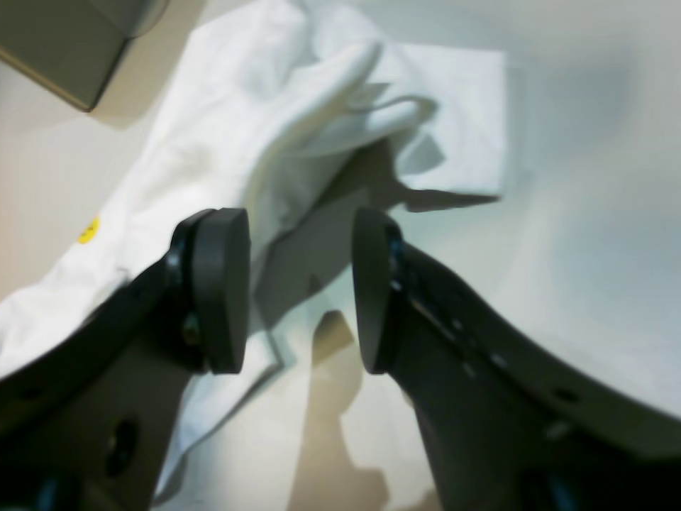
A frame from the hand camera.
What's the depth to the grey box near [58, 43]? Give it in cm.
37.4 centimetres

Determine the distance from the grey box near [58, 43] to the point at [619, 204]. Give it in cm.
49.0 centimetres

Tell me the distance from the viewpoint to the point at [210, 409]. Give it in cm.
20.4 centimetres

